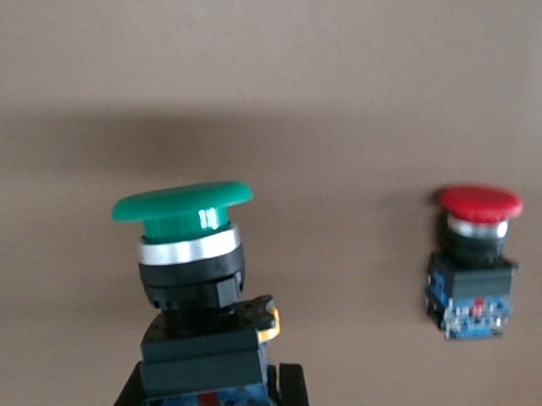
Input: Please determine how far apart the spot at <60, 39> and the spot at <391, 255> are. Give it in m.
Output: about 0.204 meters
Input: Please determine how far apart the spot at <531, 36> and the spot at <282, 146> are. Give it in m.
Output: about 0.139 meters
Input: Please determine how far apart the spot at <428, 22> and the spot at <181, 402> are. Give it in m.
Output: about 0.213 meters
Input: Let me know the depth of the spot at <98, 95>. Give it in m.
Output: about 0.240 meters
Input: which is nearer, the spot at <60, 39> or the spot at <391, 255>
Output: the spot at <60, 39>
